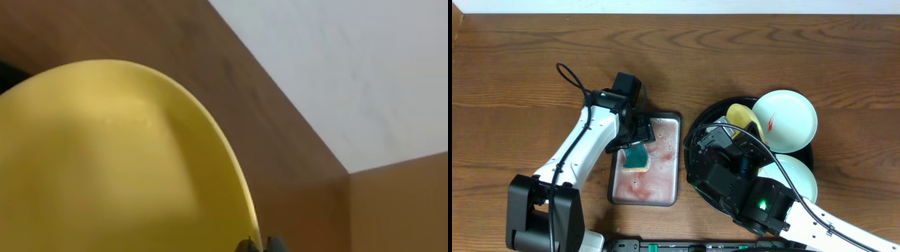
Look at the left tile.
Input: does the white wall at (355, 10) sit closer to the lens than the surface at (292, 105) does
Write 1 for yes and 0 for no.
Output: 1
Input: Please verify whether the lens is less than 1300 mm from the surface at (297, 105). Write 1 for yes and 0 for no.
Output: 1
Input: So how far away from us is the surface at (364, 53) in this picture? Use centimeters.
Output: Close to 66.6 cm.
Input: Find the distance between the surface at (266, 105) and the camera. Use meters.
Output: 0.701 m from the camera.
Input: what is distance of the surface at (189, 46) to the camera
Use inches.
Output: Close to 22.3 in.
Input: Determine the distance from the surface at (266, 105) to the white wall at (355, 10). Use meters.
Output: It comes to 0.211 m.
